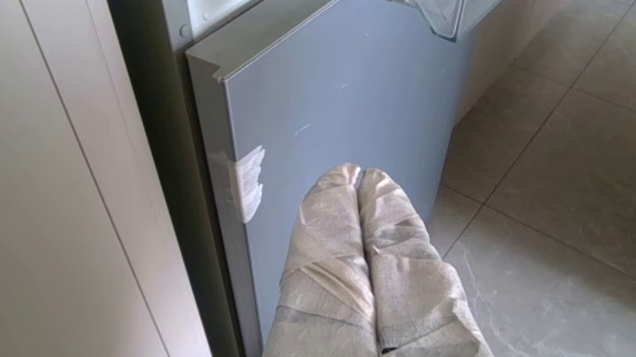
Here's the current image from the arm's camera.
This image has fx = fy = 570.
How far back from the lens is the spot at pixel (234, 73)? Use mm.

Approximately 486 mm.

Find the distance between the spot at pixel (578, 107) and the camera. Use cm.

Approximately 173.6 cm.

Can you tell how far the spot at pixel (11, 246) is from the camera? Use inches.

Approximately 18.4 in.

